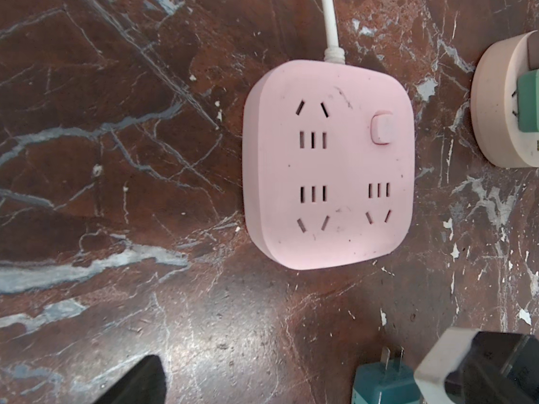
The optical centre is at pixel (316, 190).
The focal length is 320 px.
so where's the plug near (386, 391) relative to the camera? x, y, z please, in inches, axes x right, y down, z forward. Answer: (1.7, 4.5, 7.8)
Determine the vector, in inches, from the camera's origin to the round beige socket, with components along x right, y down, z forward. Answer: (6.0, -1.2, 9.7)
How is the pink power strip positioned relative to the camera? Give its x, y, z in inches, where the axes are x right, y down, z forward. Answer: (0.3, -1.4, 6.4)
